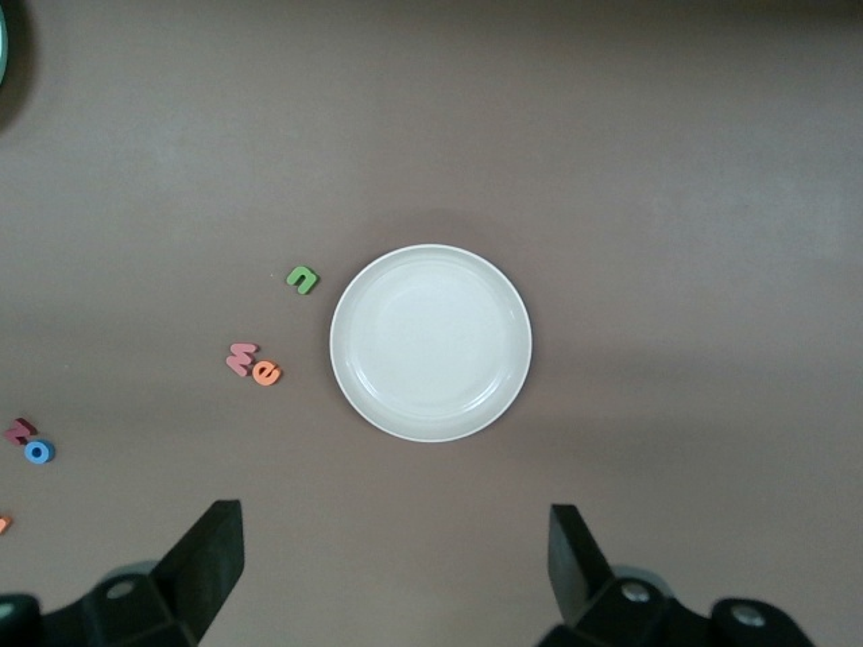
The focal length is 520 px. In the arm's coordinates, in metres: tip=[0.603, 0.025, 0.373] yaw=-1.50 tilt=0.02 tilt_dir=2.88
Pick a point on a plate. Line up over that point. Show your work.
Plate: pixel (429, 330)
Going straight down, the gripper lands at: (422, 337)
Gap right in the image ≈ 0.007 m
Gap up in the image ≈ 0.006 m
Image right, in the arm's axes = (cos(yaw), sin(yaw)) = (cos(-1.50), sin(-1.50)) = (0.071, -0.997)
Image up, in the arm's axes = (-sin(yaw), cos(yaw)) = (0.997, 0.071)
Move = gap right × image right + gap up × image up = 0.007 × (0.071, -0.997) + 0.006 × (0.997, 0.071) = (0.006, -0.007) m
New position = tip + move = (0.603, 0.025) + (0.006, -0.007) = (0.609, 0.018) m
Length of the move = √(0.006² + (-0.007)²) = 0.009 m
Lined up before moving (within 0.02 m)? 0.009 < 0.02, so yes
